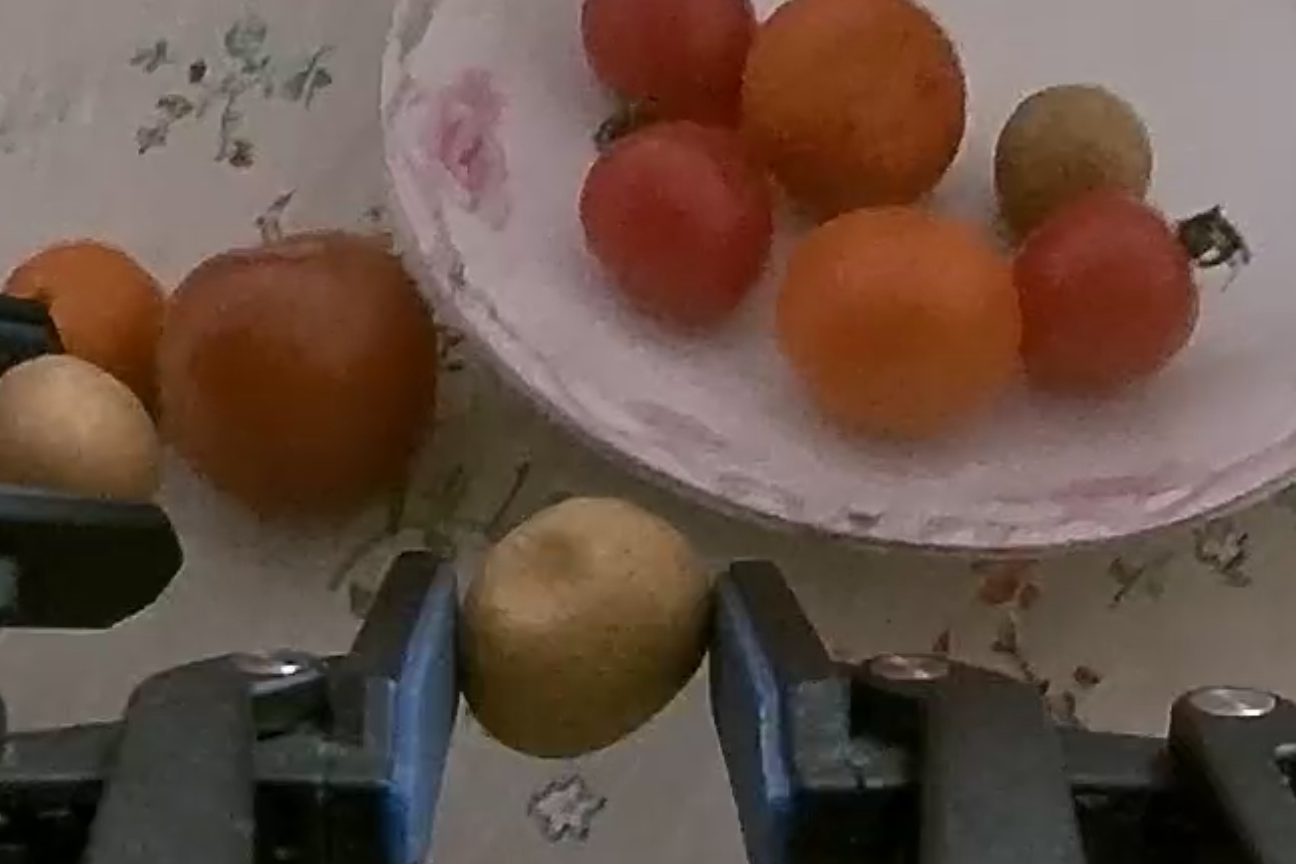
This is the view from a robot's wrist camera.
In a nearest-first ordering of the bigger brownish-orange fruit at (299, 353) and the tan round fruit at (588, 596) by distance from the camera, would placing the tan round fruit at (588, 596) second be correct or wrong?
Wrong.
If the arm is centered on the tan round fruit at (588, 596) and needs to be centered on the bigger brownish-orange fruit at (299, 353), does it move left or right in the camera view?
Left.
A graduated filter darkens the photo progressively toward its bottom edge. Which of the tan round fruit at (588, 596) or the bigger brownish-orange fruit at (299, 353) gets darkened more?
The tan round fruit.
If the bigger brownish-orange fruit at (299, 353) is ranked as more distant from the camera than the tan round fruit at (588, 596), is that ranking wrong or correct?
Correct.
